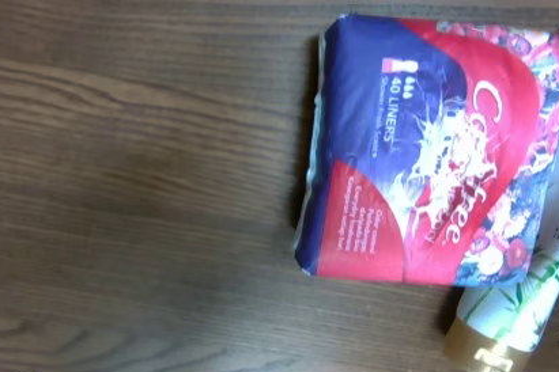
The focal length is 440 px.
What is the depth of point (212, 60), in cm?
25.6
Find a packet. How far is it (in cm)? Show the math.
Pixel: (444, 95)
Endpoints: (313, 138), (550, 168)
Apparent size = √((550 − 313)² + (168 − 138)²) = 239 px
Real size ≈ 12.0 cm
Depth = focal length × real size ÷ apparent size = 440 × 12.0 ÷ 239 = 22.1 cm
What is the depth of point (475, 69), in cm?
20.7
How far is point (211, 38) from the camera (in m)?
0.25
